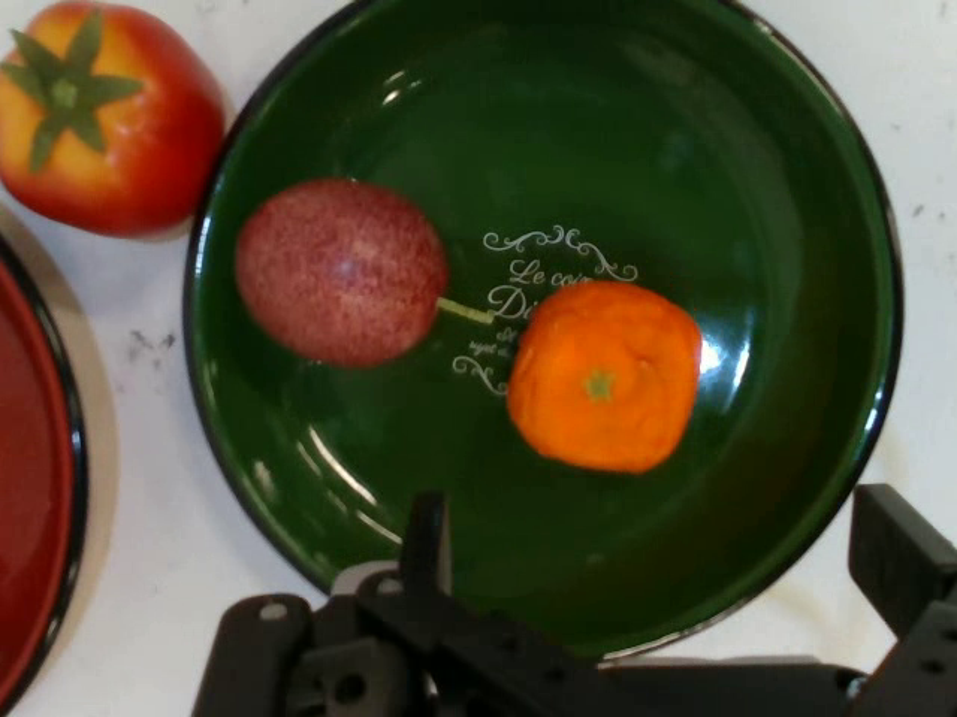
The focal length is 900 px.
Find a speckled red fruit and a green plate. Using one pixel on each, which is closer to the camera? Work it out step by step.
Speckled red fruit: pixel (341, 272), depth ≈ 26.7 cm
Green plate: pixel (779, 196), depth ≈ 30.1 cm
Compare the depths: 26.7 < 30.1
Closer to the camera: speckled red fruit
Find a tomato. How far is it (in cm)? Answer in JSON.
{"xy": [102, 117], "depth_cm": 27.4}
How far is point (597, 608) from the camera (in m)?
0.310
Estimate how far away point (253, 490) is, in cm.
30.2
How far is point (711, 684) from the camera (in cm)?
10.5
